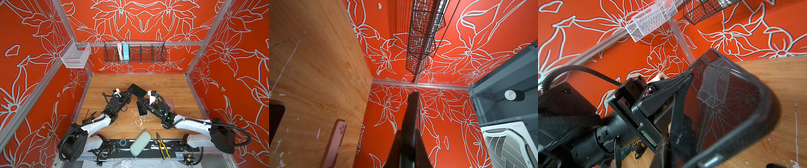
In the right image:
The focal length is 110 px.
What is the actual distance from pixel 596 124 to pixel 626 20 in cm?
58.8

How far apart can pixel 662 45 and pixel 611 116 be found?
0.625 metres

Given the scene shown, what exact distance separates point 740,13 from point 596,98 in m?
0.751

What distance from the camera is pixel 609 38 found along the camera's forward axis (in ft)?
1.801

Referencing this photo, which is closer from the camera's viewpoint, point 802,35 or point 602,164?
point 602,164

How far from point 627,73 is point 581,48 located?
0.216 metres

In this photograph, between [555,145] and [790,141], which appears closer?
[555,145]

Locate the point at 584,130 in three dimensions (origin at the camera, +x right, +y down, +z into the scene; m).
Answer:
(-0.123, 0.060, 0.165)

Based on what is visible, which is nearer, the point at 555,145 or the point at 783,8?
the point at 555,145

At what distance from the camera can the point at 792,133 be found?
251 mm

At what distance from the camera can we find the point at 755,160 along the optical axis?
258mm

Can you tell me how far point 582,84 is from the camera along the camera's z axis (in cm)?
52.7

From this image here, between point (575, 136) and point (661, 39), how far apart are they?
2.146 ft

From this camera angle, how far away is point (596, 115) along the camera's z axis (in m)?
0.175

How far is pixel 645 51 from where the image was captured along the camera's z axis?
0.670m

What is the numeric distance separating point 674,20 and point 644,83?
0.668m

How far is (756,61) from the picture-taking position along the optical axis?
48.6 centimetres

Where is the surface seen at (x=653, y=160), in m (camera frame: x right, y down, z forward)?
(-0.011, 0.044, 0.072)

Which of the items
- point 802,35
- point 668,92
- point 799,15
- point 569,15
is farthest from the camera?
point 569,15

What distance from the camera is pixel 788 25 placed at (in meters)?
0.374

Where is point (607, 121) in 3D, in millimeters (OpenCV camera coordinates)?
(-91, 49, 164)

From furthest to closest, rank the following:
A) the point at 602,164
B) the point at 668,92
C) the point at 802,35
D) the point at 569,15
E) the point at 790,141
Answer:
the point at 569,15 → the point at 802,35 → the point at 790,141 → the point at 602,164 → the point at 668,92

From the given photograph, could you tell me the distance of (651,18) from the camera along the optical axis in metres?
0.531
